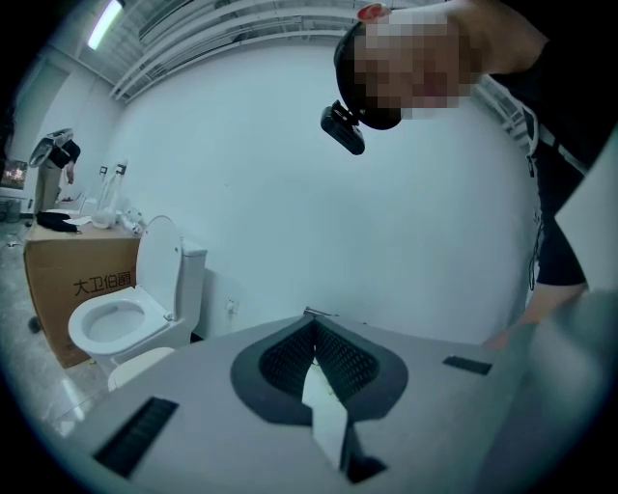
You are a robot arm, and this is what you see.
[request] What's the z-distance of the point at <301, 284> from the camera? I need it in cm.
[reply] Estimated at 63.9 cm.
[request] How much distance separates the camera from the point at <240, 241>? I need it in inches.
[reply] It's about 26.2 in away.
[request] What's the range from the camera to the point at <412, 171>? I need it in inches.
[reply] About 23.0 in from the camera.
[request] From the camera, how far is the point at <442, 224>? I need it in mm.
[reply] About 573 mm.
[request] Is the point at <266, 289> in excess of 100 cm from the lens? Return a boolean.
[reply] False
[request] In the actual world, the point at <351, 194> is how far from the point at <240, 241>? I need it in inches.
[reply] I'd say 22.2 in.
